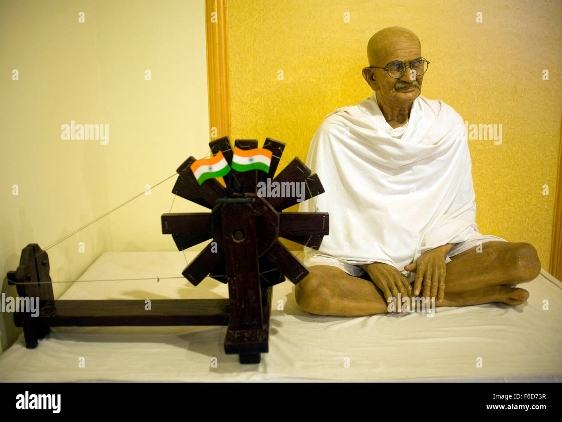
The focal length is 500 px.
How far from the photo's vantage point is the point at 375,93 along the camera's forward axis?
127 inches

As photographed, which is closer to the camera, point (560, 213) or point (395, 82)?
point (395, 82)

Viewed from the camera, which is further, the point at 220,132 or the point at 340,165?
the point at 220,132

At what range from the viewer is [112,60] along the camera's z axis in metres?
3.68

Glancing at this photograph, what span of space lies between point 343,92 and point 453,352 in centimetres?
216

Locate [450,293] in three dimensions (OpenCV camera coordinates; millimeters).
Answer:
(995, 486, 2918)

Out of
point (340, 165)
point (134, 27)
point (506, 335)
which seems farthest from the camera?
point (134, 27)

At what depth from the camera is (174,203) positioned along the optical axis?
3896 mm

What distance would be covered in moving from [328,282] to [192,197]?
89 cm

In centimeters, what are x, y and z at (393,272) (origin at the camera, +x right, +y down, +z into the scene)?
(65, 36, 289)

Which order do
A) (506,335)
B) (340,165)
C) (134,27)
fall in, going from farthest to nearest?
(134,27) → (340,165) → (506,335)

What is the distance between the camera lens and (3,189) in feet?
8.44

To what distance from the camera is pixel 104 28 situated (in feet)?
11.9

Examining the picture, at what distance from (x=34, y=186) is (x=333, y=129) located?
5.86ft

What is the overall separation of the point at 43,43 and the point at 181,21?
1064 millimetres

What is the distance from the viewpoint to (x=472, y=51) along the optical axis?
3.73 m

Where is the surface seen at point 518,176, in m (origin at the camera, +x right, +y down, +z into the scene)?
(1.87, -0.27, 3.91)

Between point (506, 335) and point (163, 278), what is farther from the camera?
point (163, 278)

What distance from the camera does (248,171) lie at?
2441 millimetres

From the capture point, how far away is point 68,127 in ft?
10.6

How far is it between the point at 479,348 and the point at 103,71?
10.3ft
